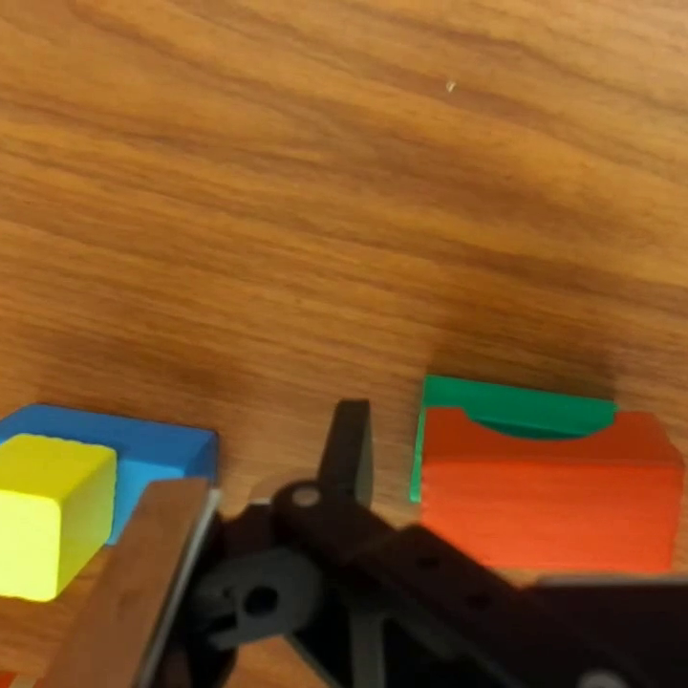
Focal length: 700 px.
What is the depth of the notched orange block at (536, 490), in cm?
17.0
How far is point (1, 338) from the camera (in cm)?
22.2
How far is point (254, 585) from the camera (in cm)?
11.1
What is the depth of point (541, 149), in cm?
19.9
